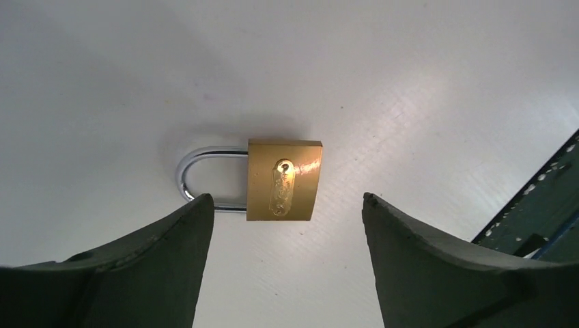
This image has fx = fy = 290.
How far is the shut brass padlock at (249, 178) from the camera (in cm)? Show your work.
True size ≈ 5.9 cm
Opposite edges: (249, 141), (249, 220)
Size in the image = 220 − 141 = 79 px
Distance from the camera = focal length × true size ÷ size in the image = 290 × 5.9 ÷ 79 = 21.7 cm
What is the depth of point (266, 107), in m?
0.21
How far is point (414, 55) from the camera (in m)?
0.22
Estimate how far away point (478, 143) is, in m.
0.24
